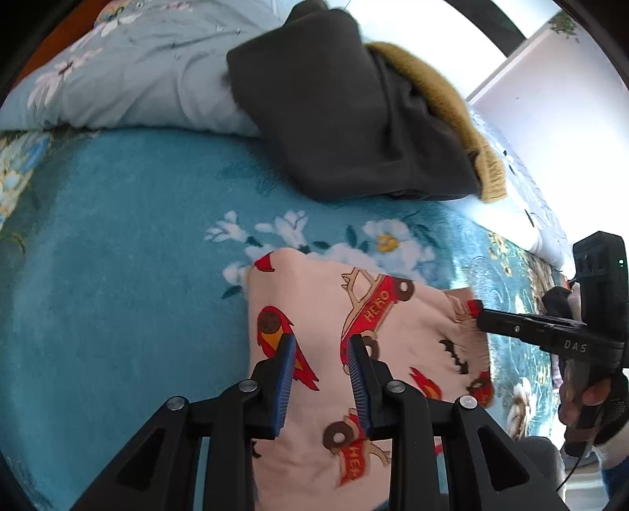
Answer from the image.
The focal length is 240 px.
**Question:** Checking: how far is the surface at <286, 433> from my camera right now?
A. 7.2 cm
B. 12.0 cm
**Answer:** B

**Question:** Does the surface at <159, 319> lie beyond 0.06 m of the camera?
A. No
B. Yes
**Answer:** B

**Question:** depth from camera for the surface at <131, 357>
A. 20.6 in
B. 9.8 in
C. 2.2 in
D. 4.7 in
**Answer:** D

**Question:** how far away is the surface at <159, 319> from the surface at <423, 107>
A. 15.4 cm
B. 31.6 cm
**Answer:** B

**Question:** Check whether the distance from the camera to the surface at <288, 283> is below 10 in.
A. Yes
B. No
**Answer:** A

